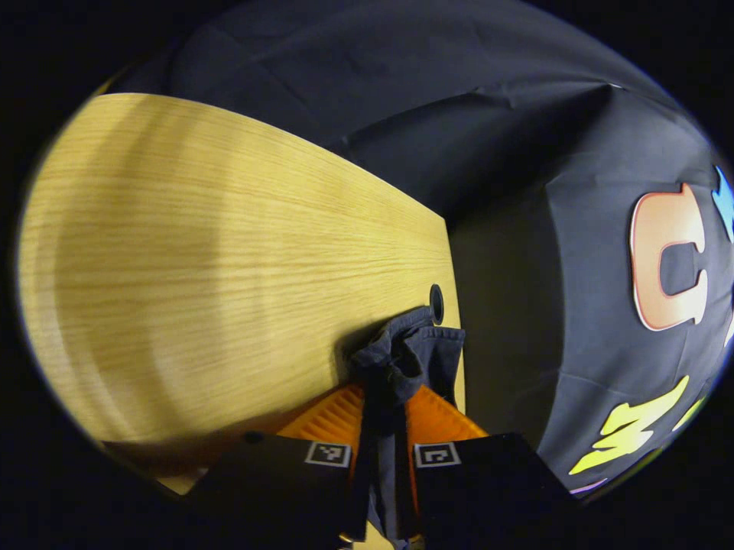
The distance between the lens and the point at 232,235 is 9 centimeters.
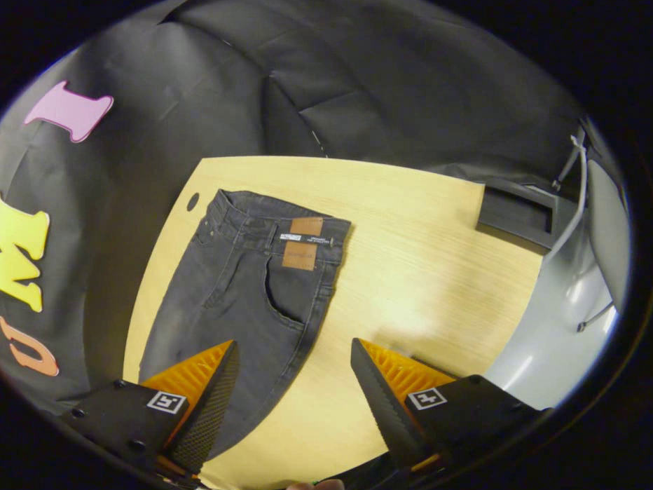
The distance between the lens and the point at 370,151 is 88 centimeters.
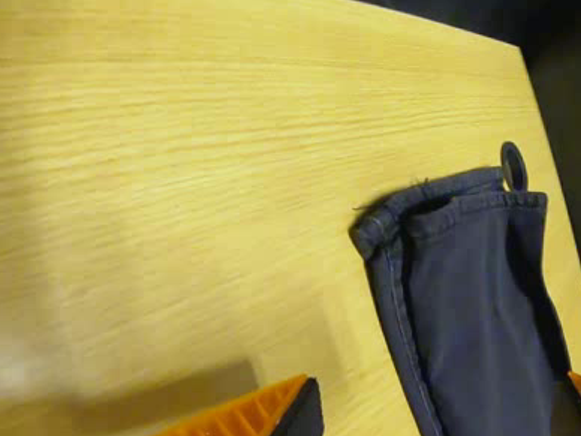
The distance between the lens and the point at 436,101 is 32 centimeters.
